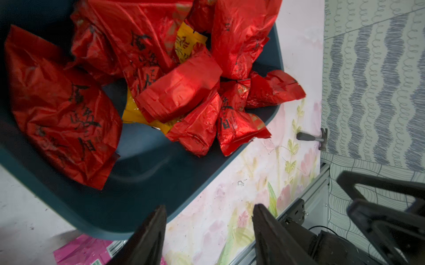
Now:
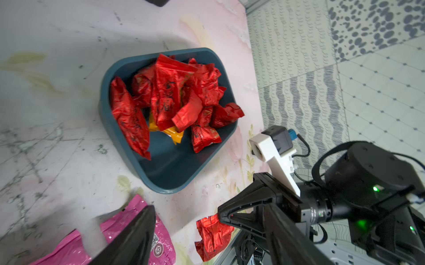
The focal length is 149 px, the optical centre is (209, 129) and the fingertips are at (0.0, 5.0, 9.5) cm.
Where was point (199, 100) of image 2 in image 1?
[214, 66]
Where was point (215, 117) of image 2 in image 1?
[249, 95]
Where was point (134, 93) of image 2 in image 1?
[71, 55]
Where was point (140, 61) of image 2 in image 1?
out of view
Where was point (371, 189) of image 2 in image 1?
out of view
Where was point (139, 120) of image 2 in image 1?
[93, 111]
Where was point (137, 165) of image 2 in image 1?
[63, 207]
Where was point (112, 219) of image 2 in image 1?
[73, 244]
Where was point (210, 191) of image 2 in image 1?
[228, 190]
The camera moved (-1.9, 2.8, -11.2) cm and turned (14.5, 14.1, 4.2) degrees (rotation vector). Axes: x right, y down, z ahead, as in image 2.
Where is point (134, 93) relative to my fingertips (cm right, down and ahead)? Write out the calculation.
Same point in image 1: (71, 55)
Lens distortion: small
Without the rotation = (71, 55) rotated by (-14.5, -14.1, -4.2) degrees = (-4, 96)
Disparity in x = -4 - 134 = -138 px
Pixels from centre = -4 - 209 = -213 px
Depth = (focal length × move right - pixels from centre × move ahead) / disparity = (149 × (-1.9) - (-213) × (-11.2)) / (-138) = (-283.1 - 2385.6) / (-138) = -2668.7 / (-138) = 19.3 cm
Right of the camera ≈ -9.8 cm
Down from the camera ≈ -4.3 cm
Offset = (right, down, depth) - fingertips = (-9.8, -4.3, 19.3) - (0.0, 5.0, 9.5) = (-9.8, -9.3, 9.8) cm
Between the fingers? no
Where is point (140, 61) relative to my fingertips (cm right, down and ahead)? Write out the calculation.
Same point in image 1: out of view, so can't triangulate
Depth by eye ≈ 17.7 cm
Right of the camera ≈ -8.2 cm
Down from the camera ≈ -7.6 cm
Offset = (right, down, depth) - fingertips = (-8.2, -7.6, 17.7) - (0.0, 5.0, 9.5) = (-8.2, -12.6, 8.2) cm
Between the fingers? no
